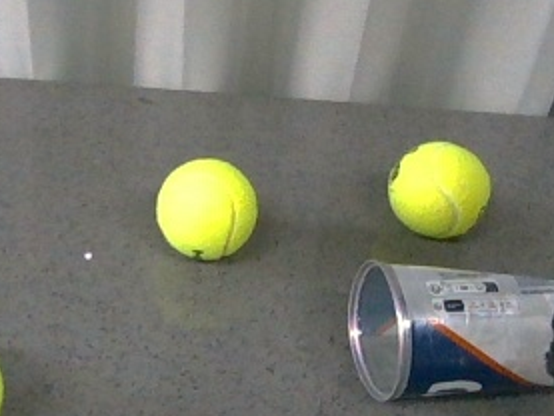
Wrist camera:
In this image, the depth of the can @ 467,329 is roughly 42.4 cm.
In this image, the depth of pixel 229,45 is roughly 72.3 cm.
In this image, the depth of pixel 69,75 is roughly 73.3 cm.
In this image, the depth of pixel 337,273 is roughly 55.4 cm.
In this image, the depth of pixel 177,283 is roughly 52.0 cm.
In this image, the depth of pixel 519,237 is roughly 62.4 cm.
